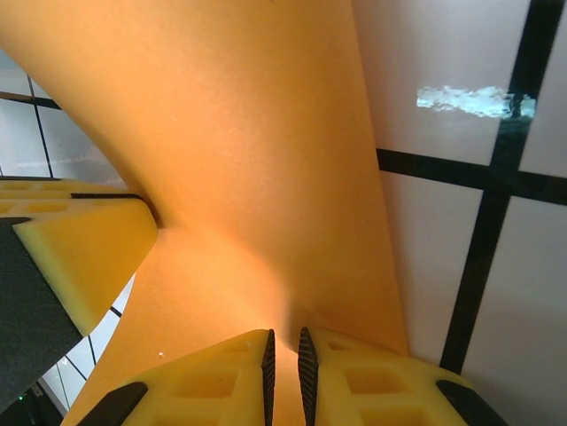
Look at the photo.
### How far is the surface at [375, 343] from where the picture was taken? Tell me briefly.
Around 3.1 inches.

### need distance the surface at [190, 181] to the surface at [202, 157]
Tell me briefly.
I'd say 0.4 inches.

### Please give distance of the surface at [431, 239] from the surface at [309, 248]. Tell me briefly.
It's about 1.0 inches.

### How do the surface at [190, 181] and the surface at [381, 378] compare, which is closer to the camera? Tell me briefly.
The surface at [381, 378] is nearer.

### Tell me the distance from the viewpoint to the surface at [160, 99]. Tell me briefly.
The depth is 3.7 inches.

